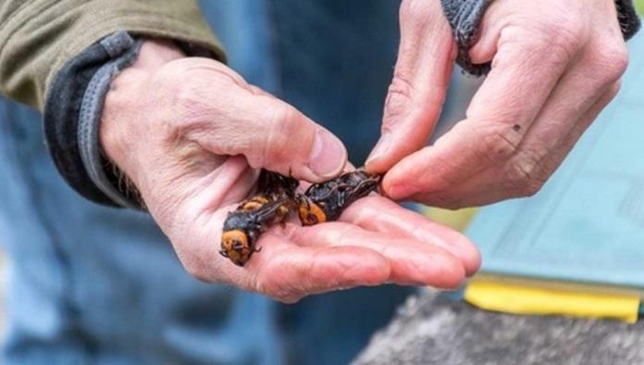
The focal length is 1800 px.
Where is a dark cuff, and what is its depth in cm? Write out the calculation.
Position in the image: (86, 119)
Edge pixels: (80, 193), (103, 39)
Apparent span = sqrt((103 - 80)^2 + (193 - 39)^2) = 156 px
Actual span ≈ 7.2 cm
Depth = focal length * actual span / apparent span = 1800 * 7.2 / 156 = 83.1 cm
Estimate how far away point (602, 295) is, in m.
0.83
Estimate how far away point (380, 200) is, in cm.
79.1
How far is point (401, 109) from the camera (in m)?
0.80
